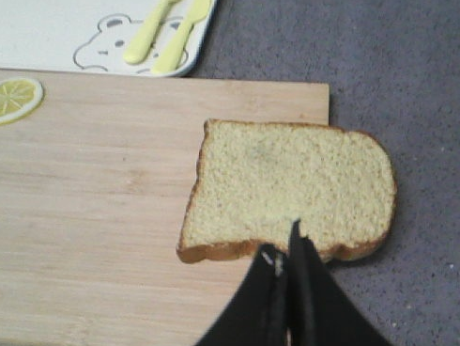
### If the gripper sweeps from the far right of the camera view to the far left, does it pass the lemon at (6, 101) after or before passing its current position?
after

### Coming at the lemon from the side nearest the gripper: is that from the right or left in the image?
right

